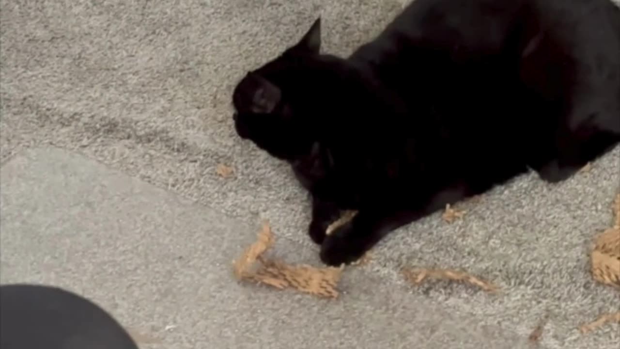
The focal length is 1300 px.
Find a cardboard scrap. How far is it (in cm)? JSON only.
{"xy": [285, 270], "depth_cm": 120.0}
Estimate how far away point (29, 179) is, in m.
1.236
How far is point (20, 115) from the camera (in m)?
1.262
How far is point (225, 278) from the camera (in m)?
1.203
